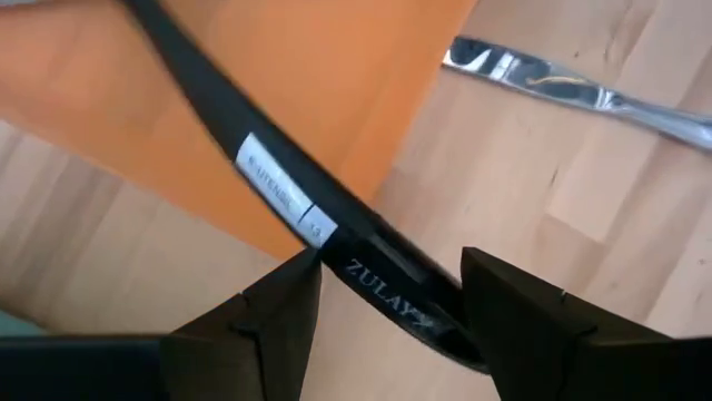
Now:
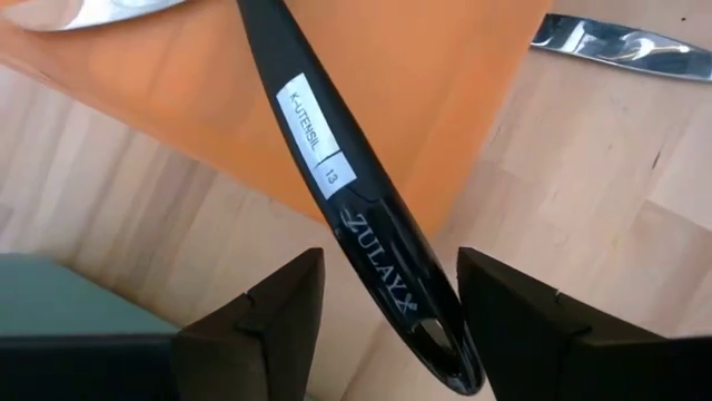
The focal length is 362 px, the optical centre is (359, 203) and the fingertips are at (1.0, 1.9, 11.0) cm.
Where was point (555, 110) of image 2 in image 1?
[468, 127]
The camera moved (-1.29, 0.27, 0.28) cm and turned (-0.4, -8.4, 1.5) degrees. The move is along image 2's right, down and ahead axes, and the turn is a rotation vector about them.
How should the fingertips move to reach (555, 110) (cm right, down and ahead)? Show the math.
Same point in image 1: (468, 127)
Lens distortion: small
Without the rotation = (468, 127) rotated by (0.4, 8.4, -1.5) degrees = (527, 116)
Disparity in x = 527 - 555 = -28 px
Pixels from centre = 527 - 359 = 168 px
Depth = (focal length * move right - pixels from centre * move ahead) / disparity = (362 * (-1.29) - 168 * 0.28) / (-28) = (-466.98 - 47.04) / (-28) = -514.02 / (-28) = 18.4 cm
Right of the camera ~ 10.1 cm
Down from the camera ~ -4.8 cm
Offset = (right, down, depth) - fingertips = (10.1, -4.8, 18.4) - (1.0, 1.9, 11.0) = (9.1, -6.7, 7.4) cm
Between the fingers? no
